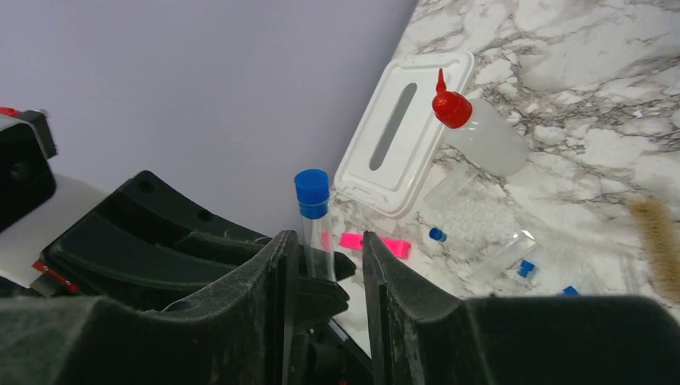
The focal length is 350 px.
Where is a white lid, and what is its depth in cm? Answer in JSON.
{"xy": [386, 164], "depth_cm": 59.5}
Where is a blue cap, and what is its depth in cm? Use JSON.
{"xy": [313, 188], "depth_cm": 12.9}
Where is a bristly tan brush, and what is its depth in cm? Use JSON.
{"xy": [648, 208], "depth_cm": 31.0}
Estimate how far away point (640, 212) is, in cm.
31.5
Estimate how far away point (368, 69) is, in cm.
76.3
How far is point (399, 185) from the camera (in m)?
0.556
